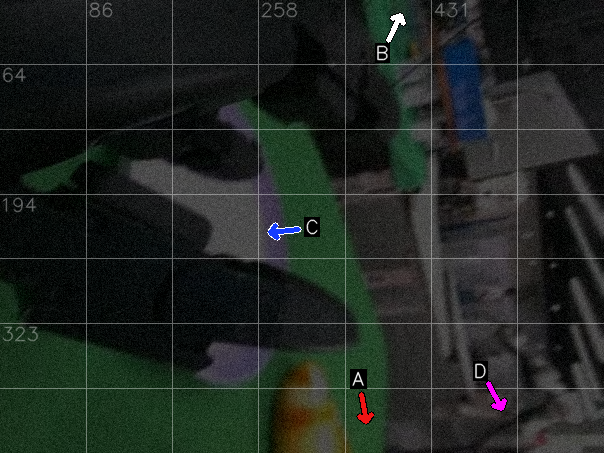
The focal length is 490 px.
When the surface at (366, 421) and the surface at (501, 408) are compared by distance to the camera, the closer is the surface at (366, 421).
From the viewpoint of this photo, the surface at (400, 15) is 1.20 m away.
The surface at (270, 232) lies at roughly 0.41 m from the camera.
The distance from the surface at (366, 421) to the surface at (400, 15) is 0.98 m.
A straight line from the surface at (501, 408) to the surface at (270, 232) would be 2.70 m long.
